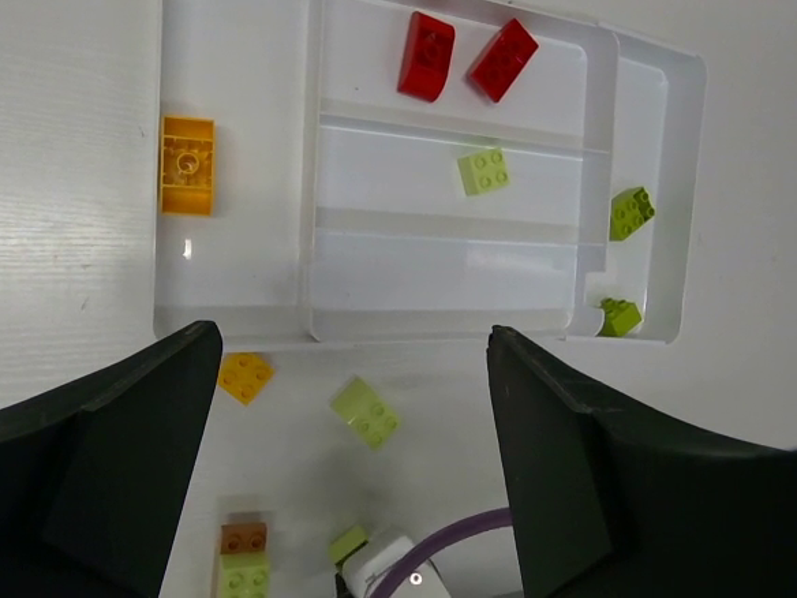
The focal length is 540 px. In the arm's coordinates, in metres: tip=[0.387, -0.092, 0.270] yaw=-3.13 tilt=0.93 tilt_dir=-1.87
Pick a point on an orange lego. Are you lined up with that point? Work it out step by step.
Orange lego: at (246, 372)
Spot straight below the gripper: (228, 293)
Error right in the image ≈ 0.010 m
Error up in the image ≈ -0.055 m
Image right, in the arm's axes = (cos(yaw), sin(yaw)) = (cos(-3.13), sin(-3.13)) = (-1.000, -0.012)
Image up, in the arm's axes = (-sin(yaw), cos(yaw)) = (0.012, -1.000)
Move = error right × image right + error up × image up = 0.010 × (-1.000, -0.012) + (-0.055) × (0.012, -1.000) = (-0.011, 0.055) m
New position = tip + move = (0.387, -0.092) + (-0.011, 0.055) = (0.376, -0.037) m
Distance to move = √((-0.011)² + 0.055²) = 0.056 m
Lined up (within 0.02 m)? 0.056 ≥ 0.02, so no
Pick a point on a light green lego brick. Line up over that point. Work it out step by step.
Light green lego brick: at (246, 574)
Spot straight below the gripper: (228, 293)
Error right in the image ≈ 0.006 m
Error up in the image ≈ -0.187 m
Image right, in the arm's axes = (cos(yaw), sin(yaw)) = (cos(-3.13), sin(-3.13)) = (-1.000, -0.012)
Image up, in the arm's axes = (-sin(yaw), cos(yaw)) = (0.012, -1.000)
Move = error right × image right + error up × image up = 0.006 × (-1.000, -0.012) + (-0.187) × (0.012, -1.000) = (-0.008, 0.187) m
New position = tip + move = (0.387, -0.092) + (-0.008, 0.187) = (0.379, 0.095) m
Distance to move = √((-0.008)² + 0.187²) = 0.187 m
Lined up before the move (within 0.02 m)? 0.187 ≥ 0.02, so no
